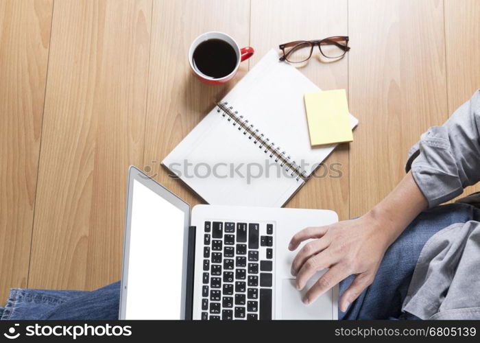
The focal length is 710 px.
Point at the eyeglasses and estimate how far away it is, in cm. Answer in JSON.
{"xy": [307, 49], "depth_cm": 128.5}
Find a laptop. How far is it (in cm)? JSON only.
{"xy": [212, 258], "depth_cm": 112.5}
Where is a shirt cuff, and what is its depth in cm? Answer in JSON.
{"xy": [435, 167], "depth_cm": 108.9}
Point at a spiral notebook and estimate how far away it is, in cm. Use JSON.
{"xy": [252, 140], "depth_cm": 125.3}
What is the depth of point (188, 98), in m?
1.275
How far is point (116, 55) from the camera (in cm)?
129.0
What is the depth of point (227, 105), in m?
1.262
